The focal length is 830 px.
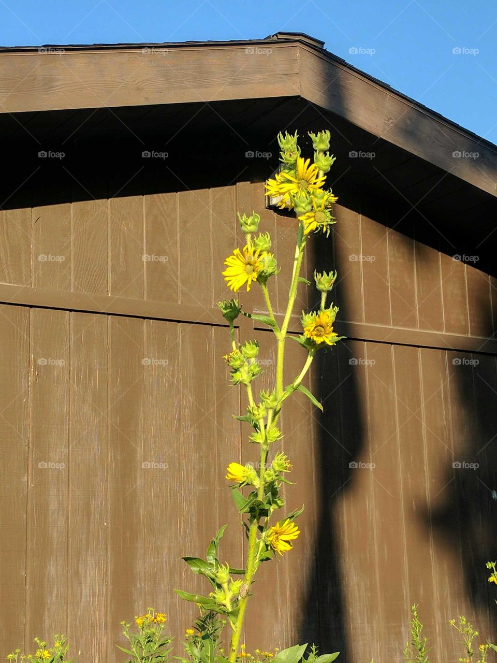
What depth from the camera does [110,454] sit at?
4.09 meters

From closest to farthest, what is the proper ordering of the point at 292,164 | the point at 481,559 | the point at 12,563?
the point at 292,164, the point at 12,563, the point at 481,559

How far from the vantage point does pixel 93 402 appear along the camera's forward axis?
4121mm

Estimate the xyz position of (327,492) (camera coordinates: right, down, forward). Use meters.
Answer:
(0.45, 0.93, 4.78)

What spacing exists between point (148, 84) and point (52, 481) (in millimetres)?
1918

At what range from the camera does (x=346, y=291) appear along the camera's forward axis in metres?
5.18

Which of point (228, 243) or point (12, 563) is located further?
point (228, 243)

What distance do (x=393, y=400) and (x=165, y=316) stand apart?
165 cm

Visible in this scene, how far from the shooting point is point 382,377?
519 centimetres

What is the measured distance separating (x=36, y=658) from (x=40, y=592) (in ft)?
1.95

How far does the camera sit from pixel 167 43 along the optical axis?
391 centimetres

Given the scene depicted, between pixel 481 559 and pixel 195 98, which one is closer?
pixel 195 98

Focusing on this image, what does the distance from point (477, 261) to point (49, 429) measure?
3348mm

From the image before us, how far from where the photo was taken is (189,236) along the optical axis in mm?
4617

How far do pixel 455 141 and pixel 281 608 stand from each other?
2.84m

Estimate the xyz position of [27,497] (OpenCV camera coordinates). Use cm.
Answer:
(-101, 76, 381)

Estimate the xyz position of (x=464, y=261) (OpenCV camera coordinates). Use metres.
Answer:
(1.52, -0.49, 5.82)

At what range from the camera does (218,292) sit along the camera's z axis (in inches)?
182

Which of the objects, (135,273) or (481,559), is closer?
(135,273)

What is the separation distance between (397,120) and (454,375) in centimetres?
180

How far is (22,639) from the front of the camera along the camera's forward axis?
12.1ft

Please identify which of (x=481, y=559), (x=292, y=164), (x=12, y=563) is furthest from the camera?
(x=481, y=559)

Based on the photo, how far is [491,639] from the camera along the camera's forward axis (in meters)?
5.35
